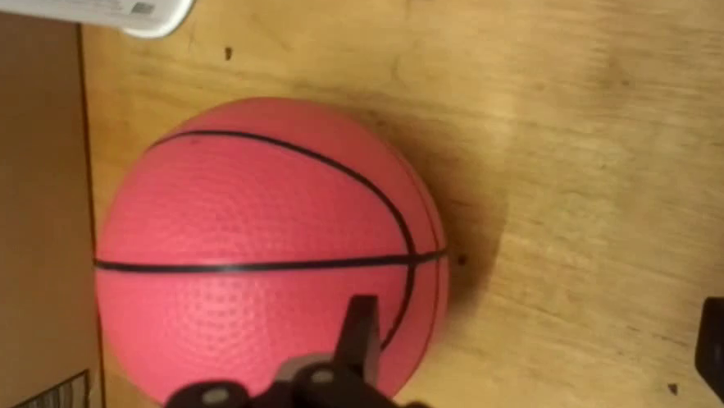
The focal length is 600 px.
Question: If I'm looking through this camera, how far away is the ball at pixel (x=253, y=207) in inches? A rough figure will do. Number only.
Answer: 7

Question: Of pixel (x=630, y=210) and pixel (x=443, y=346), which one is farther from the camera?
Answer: pixel (x=443, y=346)

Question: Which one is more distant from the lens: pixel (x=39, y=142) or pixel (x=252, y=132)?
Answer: pixel (x=39, y=142)

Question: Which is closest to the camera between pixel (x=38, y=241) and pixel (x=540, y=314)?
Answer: pixel (x=540, y=314)

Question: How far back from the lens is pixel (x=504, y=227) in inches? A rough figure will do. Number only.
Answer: 9

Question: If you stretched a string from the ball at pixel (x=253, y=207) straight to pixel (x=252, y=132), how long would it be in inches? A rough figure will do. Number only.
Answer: 1

